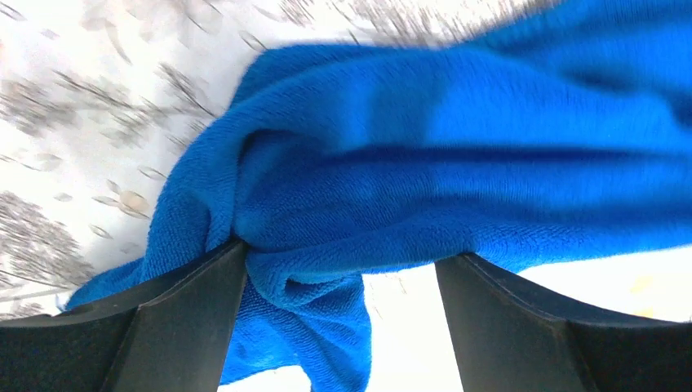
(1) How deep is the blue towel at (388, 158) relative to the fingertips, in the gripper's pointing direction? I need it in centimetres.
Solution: around 2.1 cm
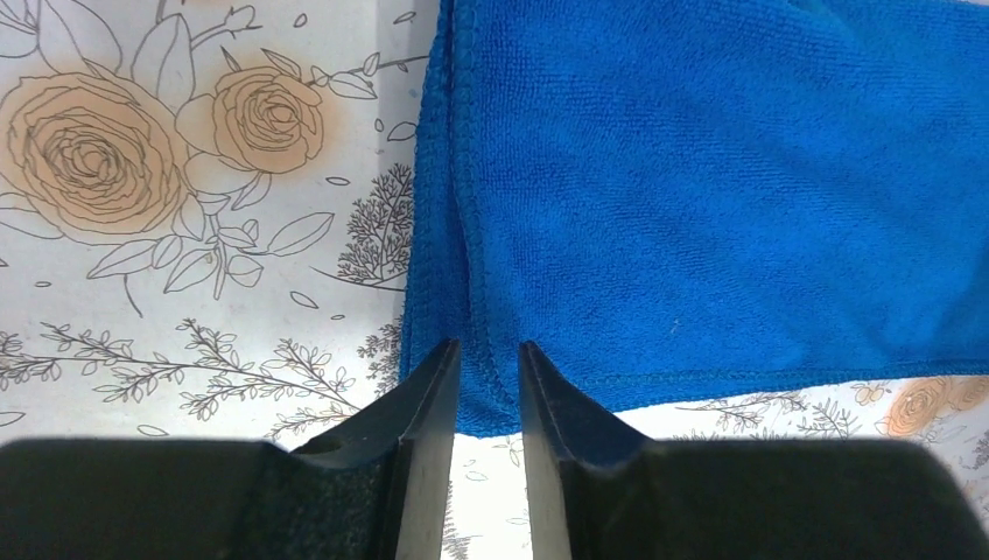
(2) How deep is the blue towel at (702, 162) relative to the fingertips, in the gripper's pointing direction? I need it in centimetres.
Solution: around 5.1 cm
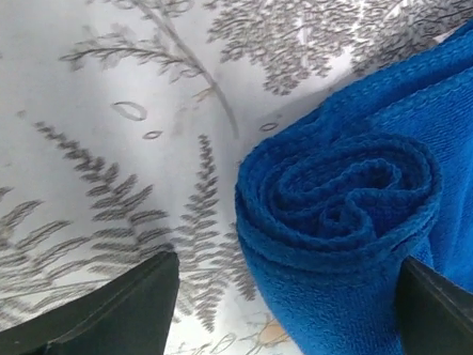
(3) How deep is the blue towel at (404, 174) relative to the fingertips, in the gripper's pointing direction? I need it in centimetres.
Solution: around 2.2 cm
